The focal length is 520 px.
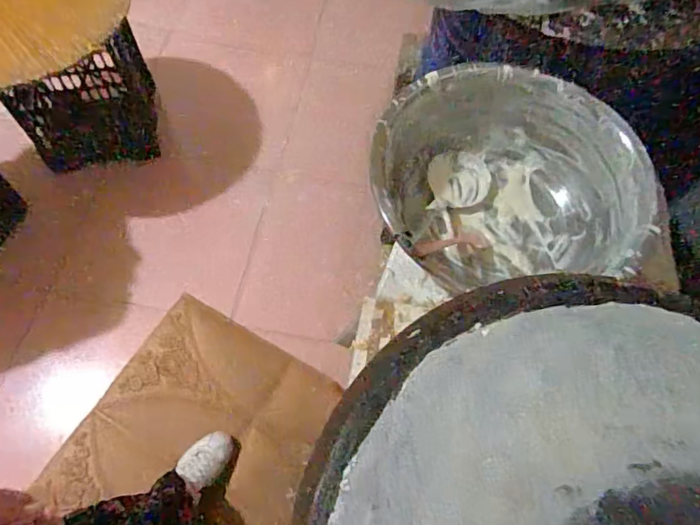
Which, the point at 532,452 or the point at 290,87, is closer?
the point at 532,452

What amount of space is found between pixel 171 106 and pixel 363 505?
5.350 feet

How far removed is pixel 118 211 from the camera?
1.595 metres

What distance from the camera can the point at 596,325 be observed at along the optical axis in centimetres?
49.0

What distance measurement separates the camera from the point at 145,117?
148.8 centimetres

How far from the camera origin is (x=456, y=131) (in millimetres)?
935

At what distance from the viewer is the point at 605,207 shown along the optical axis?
0.869 m

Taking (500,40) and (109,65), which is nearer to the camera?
(500,40)

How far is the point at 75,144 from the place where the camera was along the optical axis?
152.6cm

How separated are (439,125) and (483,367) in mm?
580

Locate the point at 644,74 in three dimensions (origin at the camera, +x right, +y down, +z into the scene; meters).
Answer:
(0.442, -0.282, 0.782)

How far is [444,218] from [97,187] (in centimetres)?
120.9

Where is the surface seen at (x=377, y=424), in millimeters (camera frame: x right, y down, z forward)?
(23, 137, 438)

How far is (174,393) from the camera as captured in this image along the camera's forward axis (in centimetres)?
128.7

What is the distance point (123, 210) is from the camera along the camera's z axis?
1609 mm

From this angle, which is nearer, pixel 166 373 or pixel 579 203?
pixel 579 203

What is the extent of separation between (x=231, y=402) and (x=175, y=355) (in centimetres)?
19.6

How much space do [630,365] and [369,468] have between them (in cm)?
25.8

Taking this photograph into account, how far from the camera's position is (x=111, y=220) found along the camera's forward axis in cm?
158.2

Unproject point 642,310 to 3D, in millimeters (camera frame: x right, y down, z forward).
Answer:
(280, 46, 498)

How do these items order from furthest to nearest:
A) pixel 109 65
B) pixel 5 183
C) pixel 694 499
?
pixel 5 183
pixel 109 65
pixel 694 499

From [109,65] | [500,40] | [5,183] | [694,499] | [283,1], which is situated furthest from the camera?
[283,1]

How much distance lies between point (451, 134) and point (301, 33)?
1.368m
